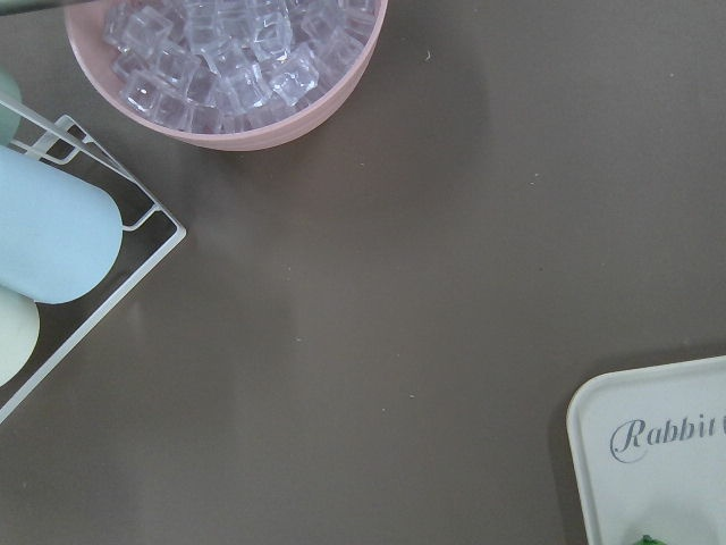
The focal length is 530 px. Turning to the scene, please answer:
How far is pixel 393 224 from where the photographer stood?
0.386m

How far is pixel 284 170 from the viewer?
395mm

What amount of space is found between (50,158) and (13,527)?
0.268 meters

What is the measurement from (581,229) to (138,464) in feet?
1.173

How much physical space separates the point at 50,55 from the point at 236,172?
182mm

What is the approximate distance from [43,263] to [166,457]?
0.547ft

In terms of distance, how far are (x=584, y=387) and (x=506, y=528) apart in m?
0.109

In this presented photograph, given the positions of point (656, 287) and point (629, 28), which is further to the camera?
point (629, 28)

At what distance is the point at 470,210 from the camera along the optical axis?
1.263 feet

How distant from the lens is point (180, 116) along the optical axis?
337mm

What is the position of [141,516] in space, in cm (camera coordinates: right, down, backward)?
(-15.6, 16.9, -37.0)

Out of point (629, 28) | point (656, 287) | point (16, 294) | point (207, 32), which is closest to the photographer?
point (16, 294)

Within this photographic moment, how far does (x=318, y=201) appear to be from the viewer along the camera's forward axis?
1.284 ft

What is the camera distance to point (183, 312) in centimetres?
38.6

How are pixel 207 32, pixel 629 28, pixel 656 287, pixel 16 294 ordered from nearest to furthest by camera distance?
pixel 16 294
pixel 207 32
pixel 656 287
pixel 629 28

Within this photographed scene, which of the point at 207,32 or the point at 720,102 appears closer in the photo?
the point at 207,32

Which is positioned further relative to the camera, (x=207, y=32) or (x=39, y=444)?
(x=39, y=444)

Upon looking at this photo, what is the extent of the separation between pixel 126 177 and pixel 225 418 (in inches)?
7.45

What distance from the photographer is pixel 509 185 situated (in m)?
0.386

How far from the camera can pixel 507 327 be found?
0.374m

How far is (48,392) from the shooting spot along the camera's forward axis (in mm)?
384

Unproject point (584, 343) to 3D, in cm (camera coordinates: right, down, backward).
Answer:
(15.5, 4.7, -37.0)

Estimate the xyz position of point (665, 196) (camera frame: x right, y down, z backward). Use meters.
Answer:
(0.217, -0.057, -0.379)
